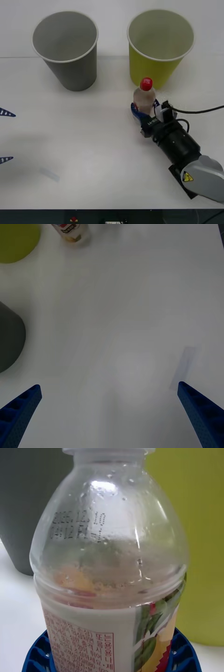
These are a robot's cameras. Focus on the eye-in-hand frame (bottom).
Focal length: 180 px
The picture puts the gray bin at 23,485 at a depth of 9.3 inches.
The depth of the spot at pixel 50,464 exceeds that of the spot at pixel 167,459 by 3.9 inches.
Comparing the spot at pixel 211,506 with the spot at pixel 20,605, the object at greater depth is the spot at pixel 20,605.
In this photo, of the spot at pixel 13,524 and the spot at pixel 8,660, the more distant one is the spot at pixel 13,524.
